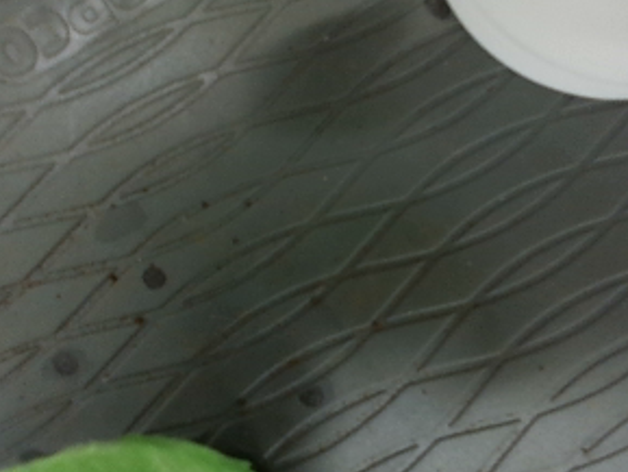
distance from camera to point <600, 446>	106 millimetres.
sensor-to-point <559, 53> distance	100 millimetres.
est. distance point <259, 351> to point <559, 53>	66 millimetres.
distance camera to point <253, 299>	109 millimetres.
viewer distance to point <259, 351>	108 millimetres.
